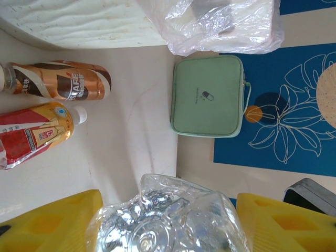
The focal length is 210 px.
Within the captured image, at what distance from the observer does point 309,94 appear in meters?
0.66

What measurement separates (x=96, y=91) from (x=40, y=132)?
105mm

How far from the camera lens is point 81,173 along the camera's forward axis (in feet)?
1.23

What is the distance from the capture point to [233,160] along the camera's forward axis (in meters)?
0.75

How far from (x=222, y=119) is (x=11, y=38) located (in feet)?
1.74

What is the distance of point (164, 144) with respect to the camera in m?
0.68

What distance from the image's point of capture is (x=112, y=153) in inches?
17.65

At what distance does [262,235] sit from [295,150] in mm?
725

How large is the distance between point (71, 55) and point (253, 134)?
24.38 inches

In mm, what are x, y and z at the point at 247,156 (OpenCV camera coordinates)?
(284, 109, 734)

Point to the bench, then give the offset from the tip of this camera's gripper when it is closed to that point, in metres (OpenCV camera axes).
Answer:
(131, 136), offset (-0.092, -0.008, 0.415)

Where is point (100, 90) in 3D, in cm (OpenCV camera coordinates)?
(-10.7, -5.5, 32.4)

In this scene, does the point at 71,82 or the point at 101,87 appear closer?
the point at 71,82

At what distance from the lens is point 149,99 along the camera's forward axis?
1.897 feet

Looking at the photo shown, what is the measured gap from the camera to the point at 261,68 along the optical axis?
2.357 ft

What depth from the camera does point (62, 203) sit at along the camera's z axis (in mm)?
80

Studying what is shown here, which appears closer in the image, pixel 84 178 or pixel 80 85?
pixel 80 85

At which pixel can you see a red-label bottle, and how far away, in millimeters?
(34, 136), 236 millimeters

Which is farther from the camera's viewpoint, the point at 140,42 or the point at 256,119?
the point at 256,119

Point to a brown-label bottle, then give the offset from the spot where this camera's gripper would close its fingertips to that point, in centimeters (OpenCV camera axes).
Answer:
(58, 81), offset (-14.6, -9.3, 17.5)
